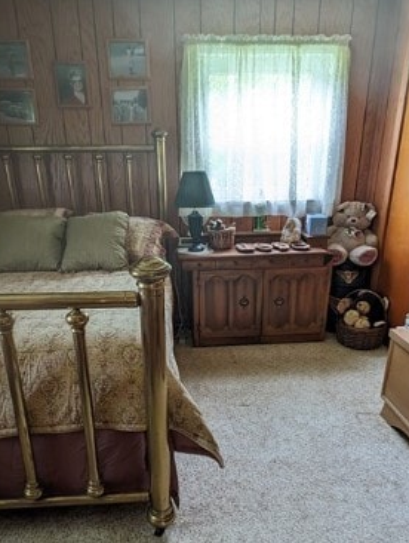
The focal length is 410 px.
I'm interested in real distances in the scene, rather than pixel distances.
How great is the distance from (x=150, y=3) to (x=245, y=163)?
1.25 metres

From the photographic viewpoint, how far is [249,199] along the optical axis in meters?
3.26

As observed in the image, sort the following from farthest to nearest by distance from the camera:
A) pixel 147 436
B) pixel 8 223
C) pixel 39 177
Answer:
pixel 39 177 → pixel 8 223 → pixel 147 436

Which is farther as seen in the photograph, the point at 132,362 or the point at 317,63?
the point at 317,63

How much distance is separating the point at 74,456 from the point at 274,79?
9.28ft

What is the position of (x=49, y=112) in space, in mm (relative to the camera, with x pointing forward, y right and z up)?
(3124, -1132, 1120)

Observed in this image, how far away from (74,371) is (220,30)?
275cm

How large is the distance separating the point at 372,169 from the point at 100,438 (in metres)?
2.93

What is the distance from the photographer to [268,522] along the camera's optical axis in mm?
1447

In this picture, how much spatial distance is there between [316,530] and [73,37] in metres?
3.33

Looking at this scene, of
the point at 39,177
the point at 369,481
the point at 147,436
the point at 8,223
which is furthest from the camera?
the point at 39,177

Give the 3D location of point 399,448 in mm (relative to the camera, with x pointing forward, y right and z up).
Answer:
(1854, 932, -862)

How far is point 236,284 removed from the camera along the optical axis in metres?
2.92

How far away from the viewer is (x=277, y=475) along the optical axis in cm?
169

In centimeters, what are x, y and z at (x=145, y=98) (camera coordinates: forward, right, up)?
(315, -43, 122)

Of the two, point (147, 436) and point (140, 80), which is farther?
point (140, 80)

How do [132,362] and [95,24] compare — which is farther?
[95,24]

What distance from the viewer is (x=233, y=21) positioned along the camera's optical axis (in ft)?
10.2

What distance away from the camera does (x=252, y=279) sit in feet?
9.61

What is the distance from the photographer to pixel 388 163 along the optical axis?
10.2 feet

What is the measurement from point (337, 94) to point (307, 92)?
0.71 feet

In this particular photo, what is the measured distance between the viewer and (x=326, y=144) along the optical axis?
3218 mm

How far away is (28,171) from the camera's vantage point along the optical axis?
125 inches
